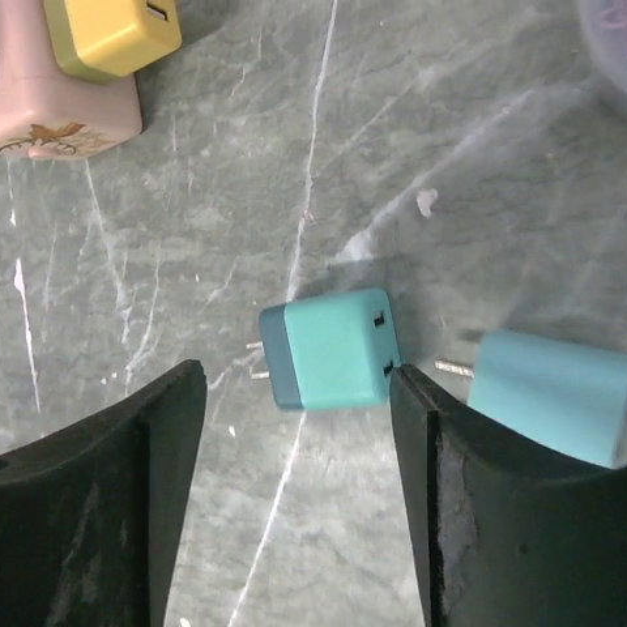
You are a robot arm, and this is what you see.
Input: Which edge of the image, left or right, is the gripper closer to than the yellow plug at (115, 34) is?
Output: right
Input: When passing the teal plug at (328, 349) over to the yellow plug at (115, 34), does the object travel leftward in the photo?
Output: yes
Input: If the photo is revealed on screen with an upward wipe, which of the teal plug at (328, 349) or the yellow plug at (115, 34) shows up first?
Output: the teal plug
